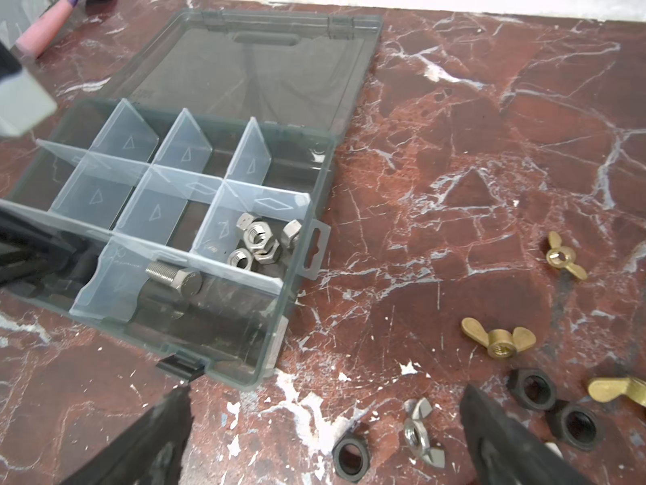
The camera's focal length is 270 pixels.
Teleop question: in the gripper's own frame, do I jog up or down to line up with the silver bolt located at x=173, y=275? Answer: down
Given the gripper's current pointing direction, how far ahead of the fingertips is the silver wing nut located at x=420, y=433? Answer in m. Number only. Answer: 0.045
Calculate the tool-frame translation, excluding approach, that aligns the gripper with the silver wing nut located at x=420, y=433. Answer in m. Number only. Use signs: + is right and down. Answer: (+0.065, +0.094)
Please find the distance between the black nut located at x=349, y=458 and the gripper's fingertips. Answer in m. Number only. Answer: 0.133
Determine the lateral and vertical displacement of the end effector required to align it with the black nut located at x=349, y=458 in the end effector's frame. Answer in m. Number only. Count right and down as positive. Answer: (+0.020, +0.123)
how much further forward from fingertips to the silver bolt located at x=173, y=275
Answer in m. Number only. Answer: 0.143
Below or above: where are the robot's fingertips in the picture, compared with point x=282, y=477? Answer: above
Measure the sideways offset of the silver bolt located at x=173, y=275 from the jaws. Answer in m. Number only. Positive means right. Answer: -0.128
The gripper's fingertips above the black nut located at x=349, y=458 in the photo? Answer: yes
